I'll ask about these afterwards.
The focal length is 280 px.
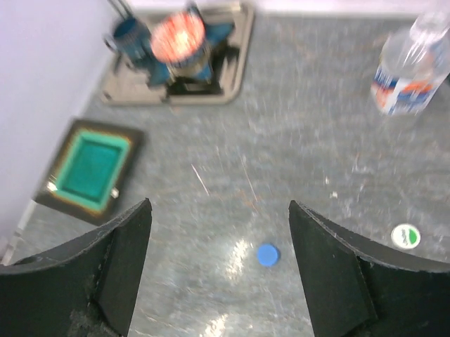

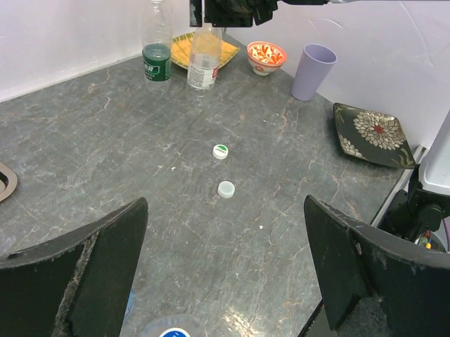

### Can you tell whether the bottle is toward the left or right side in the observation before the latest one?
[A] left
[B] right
[B] right

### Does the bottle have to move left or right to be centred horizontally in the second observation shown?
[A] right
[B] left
[A] right

